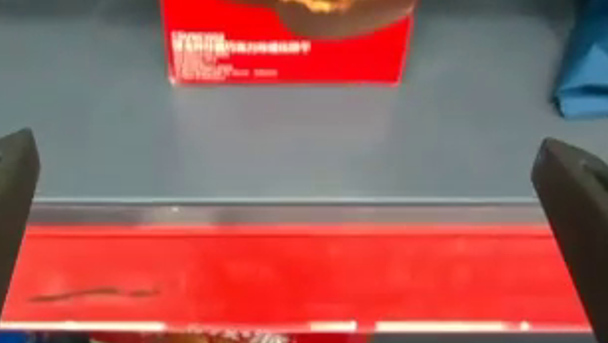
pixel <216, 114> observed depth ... 10.7 in
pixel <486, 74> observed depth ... 11.6 in
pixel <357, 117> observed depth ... 10.6 in
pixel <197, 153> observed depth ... 9.9 in
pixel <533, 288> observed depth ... 9.2 in
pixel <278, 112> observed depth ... 10.8 in
